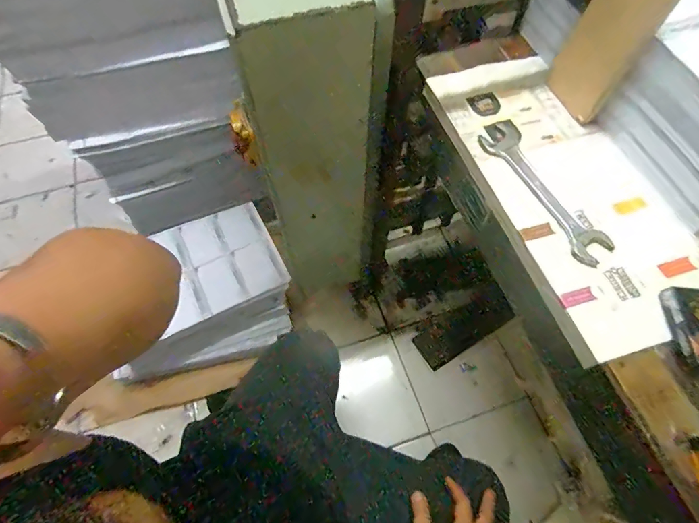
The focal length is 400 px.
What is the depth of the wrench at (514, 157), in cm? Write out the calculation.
Edges: (484, 126), (599, 262)
True span across the line of sight ≈ 24.6 cm
Span in the image = sqrt((599 - 484)^2 + (262 - 126)^2) = 178 px
Distance = focal length * true span / span in the image = 400 * 24.6 / 178 = 55.3 cm
